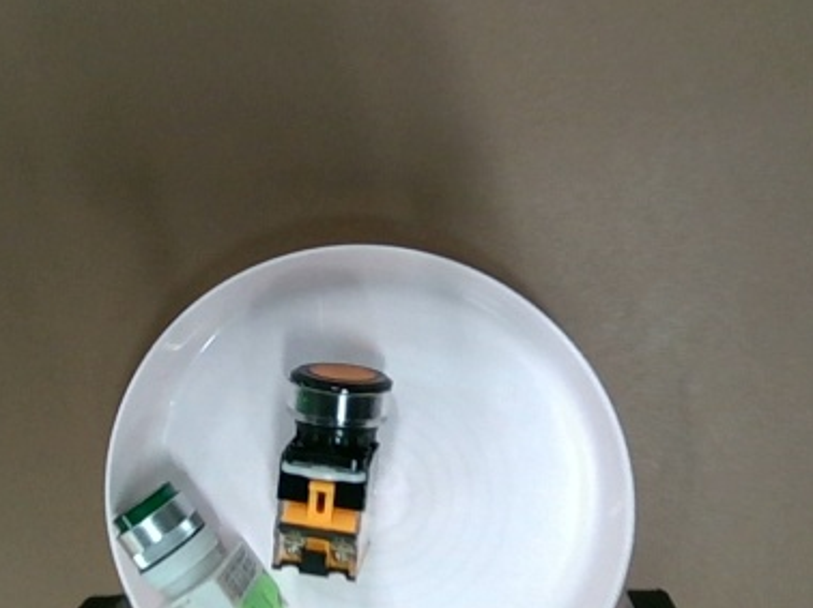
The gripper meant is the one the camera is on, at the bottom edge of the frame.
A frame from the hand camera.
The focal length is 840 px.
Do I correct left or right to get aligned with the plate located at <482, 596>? Going by the photo, right.
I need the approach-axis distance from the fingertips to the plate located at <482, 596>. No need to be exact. Around 5 inches forward.
